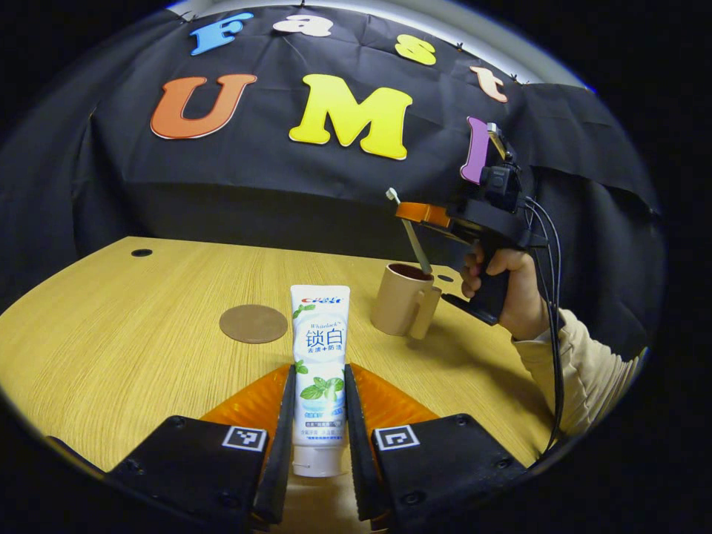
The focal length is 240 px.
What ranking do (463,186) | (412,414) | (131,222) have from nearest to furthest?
(412,414), (131,222), (463,186)

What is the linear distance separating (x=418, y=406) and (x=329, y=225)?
59.2 centimetres

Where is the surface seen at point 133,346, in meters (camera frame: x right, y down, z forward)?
(-0.241, 0.101, 0.160)

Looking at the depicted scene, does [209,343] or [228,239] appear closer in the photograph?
[209,343]

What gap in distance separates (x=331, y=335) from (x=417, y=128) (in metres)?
0.77

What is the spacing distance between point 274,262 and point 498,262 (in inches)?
18.00

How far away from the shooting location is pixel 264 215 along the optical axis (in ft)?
1.85

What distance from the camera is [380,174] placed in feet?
2.07

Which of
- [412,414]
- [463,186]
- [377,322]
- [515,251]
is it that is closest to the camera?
[412,414]

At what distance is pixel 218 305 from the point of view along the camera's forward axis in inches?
11.83

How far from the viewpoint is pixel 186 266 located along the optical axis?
15.24 inches

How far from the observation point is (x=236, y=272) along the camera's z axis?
16.73 inches

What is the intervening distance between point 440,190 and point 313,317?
719 mm

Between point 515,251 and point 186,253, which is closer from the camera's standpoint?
point 515,251

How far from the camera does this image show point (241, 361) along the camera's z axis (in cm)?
21.2

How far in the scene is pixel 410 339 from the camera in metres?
0.34

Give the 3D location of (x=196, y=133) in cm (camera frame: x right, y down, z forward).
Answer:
(-39.0, -40.1, 41.5)

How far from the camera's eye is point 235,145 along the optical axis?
0.47 meters

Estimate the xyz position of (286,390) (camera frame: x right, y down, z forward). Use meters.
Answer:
(-0.033, 0.071, 0.101)

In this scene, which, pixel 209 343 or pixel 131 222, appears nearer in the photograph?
pixel 209 343

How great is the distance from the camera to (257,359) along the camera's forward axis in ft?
0.73

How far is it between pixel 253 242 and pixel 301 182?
0.723 feet

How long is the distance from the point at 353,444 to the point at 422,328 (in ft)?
0.80
